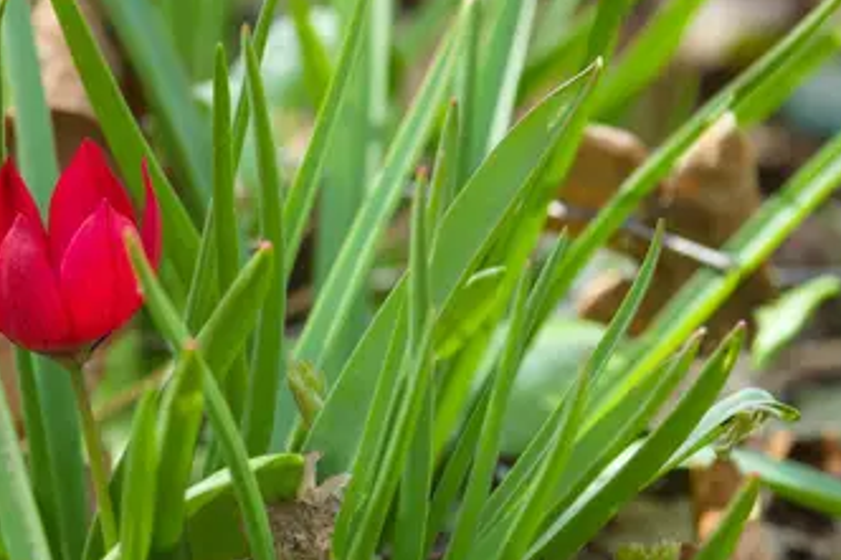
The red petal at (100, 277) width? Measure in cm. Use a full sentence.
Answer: For the red petal at (100, 277), the width is 1.3 cm.
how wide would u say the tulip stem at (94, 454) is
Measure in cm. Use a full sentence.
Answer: The tulip stem at (94, 454) is roughly 0.3 cm across.
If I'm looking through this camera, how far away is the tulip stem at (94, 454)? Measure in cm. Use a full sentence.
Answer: The tulip stem at (94, 454) sits 38.9 cm from the camera.
